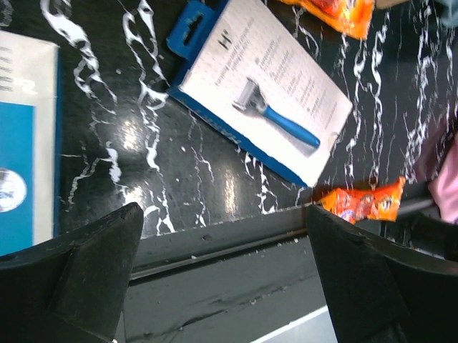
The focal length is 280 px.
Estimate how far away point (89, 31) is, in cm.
21.2
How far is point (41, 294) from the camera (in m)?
0.067
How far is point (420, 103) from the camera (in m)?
0.475
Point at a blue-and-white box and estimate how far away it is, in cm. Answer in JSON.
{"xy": [239, 42], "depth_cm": 24.1}
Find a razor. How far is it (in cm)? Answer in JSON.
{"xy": [252, 100], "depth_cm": 25.5}
